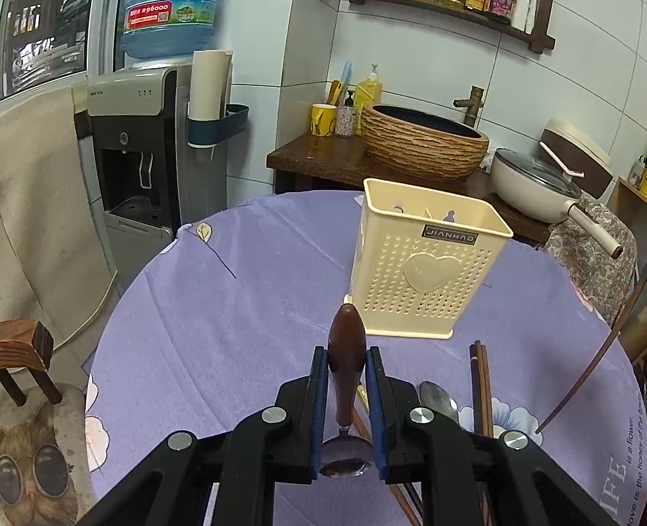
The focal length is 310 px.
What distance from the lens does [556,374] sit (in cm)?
29.4

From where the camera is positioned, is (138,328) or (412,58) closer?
(138,328)

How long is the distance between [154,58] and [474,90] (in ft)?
3.161

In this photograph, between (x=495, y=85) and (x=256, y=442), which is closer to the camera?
(x=256, y=442)

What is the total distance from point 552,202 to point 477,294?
44.0 centimetres

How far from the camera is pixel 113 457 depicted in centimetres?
18.4

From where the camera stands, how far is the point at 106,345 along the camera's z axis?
0.900 feet

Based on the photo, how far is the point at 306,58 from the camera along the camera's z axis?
81.3 cm

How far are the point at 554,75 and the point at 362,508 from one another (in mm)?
1329

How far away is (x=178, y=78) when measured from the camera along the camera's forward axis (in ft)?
1.802

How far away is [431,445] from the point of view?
0.062 meters

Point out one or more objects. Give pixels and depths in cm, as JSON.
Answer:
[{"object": "cream two-compartment utensil holder", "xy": [426, 265], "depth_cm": 27.6}, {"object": "round table", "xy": [225, 313], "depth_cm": 33.7}, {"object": "brown-handled spoon", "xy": [347, 348], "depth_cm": 11.1}, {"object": "cream pan", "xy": [542, 187], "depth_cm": 60.2}, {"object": "steel spoon", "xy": [439, 399], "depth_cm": 26.2}, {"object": "woven basin", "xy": [421, 141], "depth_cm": 68.7}]

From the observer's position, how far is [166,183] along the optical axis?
0.673 metres

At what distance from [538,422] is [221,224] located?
0.510 m

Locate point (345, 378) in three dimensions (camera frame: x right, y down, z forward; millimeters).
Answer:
(8, 46, 117)

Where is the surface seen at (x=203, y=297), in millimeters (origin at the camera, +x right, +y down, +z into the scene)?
(-144, 40, 351)

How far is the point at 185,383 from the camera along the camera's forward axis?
0.260 m

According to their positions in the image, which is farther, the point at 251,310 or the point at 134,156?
the point at 134,156
